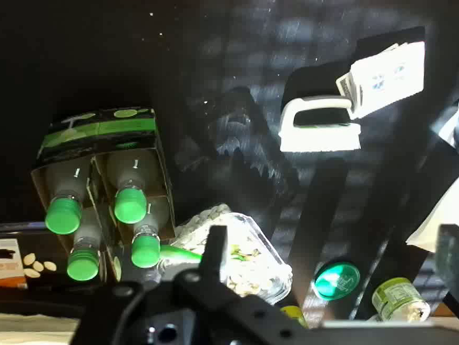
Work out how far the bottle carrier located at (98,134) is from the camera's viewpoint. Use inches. That's 15.8 in.
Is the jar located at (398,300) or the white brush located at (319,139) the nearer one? The white brush is nearer the lens.
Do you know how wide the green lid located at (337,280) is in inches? Around 3.3 in across.
